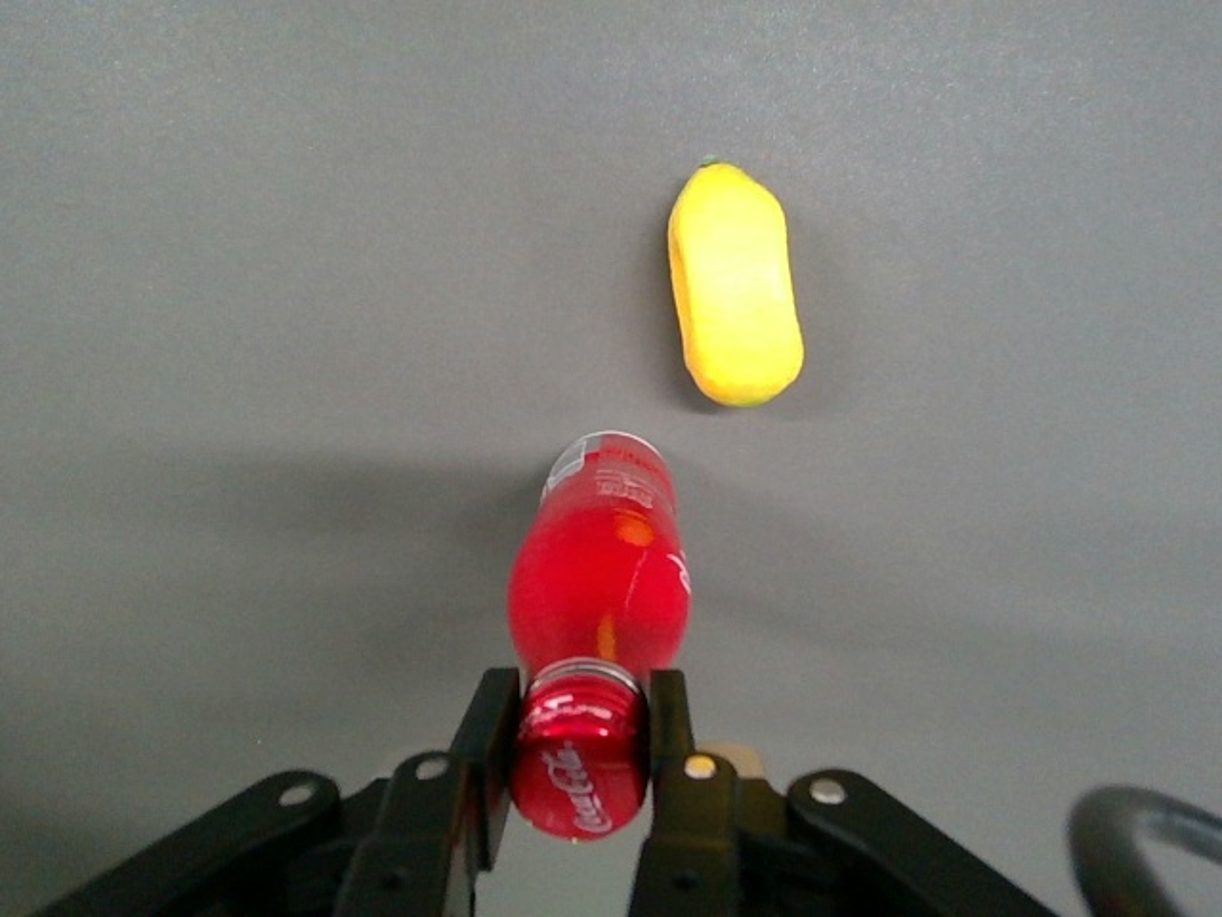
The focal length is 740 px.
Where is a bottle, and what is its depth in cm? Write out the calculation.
Location: (600, 587)
Edge pixels: (512, 636), (682, 636)
Apparent size = 682 − 512 = 170 px
True size ≈ 4.2 cm
Depth = focal length × true size / apparent size = 740 × 4.2 / 170 = 18.3 cm
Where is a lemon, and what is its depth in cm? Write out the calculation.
Location: (728, 237)
Edge pixels: (715, 161), (750, 403)
Apparent size = √((750 − 715)² + (403 − 161)²) = 245 px
True size ≈ 8.6 cm
Depth = focal length × true size / apparent size = 740 × 8.6 / 245 = 26.0 cm
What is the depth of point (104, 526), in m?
0.313
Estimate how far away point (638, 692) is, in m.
0.139
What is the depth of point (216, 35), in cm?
26.8
